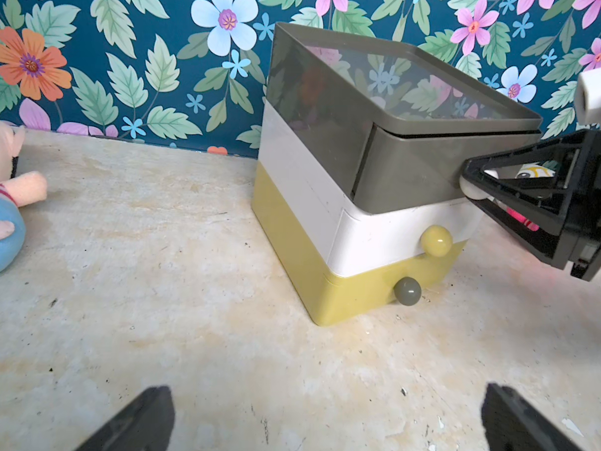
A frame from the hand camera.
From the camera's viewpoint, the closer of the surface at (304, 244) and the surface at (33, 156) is the surface at (304, 244).
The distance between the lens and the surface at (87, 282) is 33.7 cm.
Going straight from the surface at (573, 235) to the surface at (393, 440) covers 20.8 cm.
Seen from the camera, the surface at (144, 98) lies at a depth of 51.8 cm.
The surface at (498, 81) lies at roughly 55.0 cm from the camera.
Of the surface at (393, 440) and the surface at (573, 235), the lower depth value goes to the surface at (573, 235).
